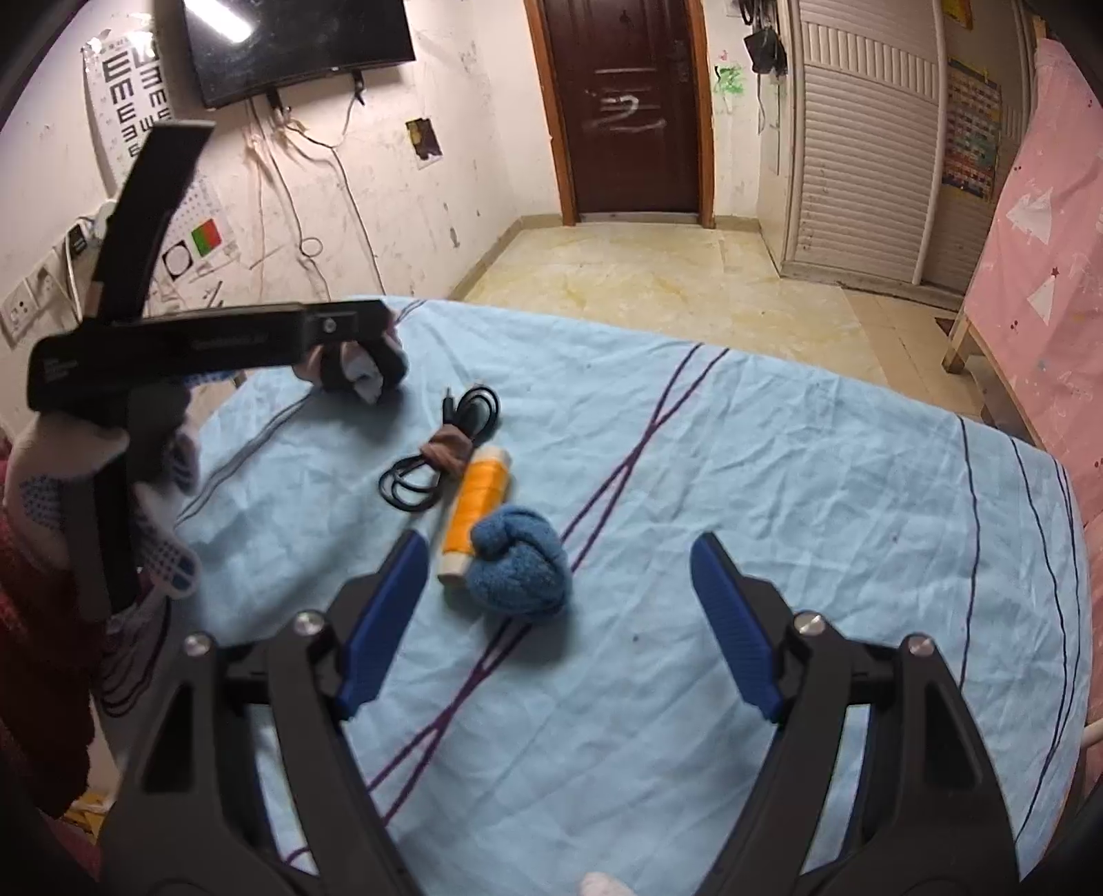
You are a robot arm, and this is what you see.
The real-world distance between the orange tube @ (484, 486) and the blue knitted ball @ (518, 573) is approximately 0.047 m.
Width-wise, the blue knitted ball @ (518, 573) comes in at 0.030 m.
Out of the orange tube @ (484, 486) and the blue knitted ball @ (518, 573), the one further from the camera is the orange tube.
